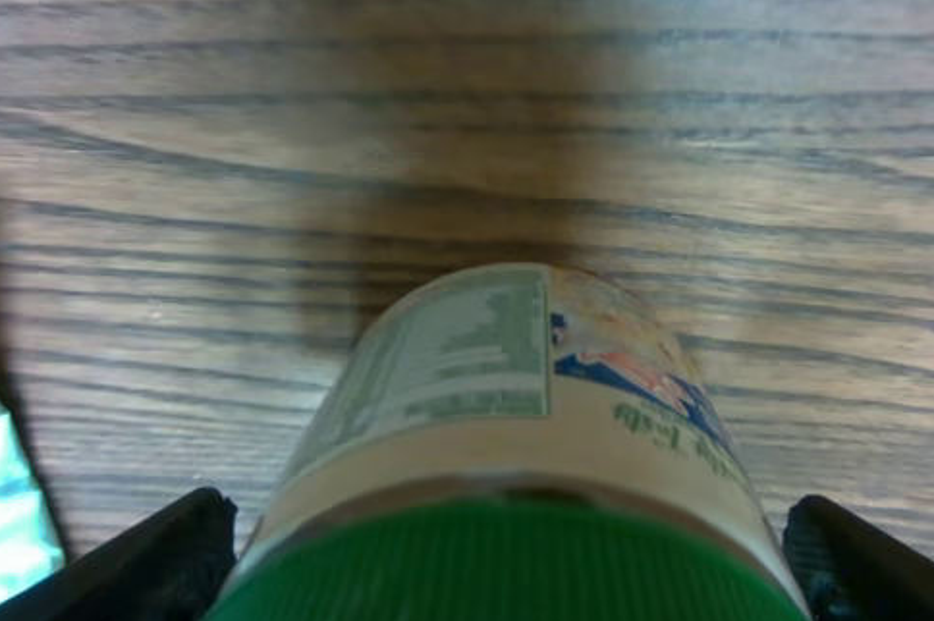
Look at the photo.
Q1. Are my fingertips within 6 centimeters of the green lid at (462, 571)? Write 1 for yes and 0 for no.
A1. 1

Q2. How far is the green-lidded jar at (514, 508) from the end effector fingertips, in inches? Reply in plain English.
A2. From the fingertips, the distance to the green-lidded jar at (514, 508) comes to 1.6 inches.

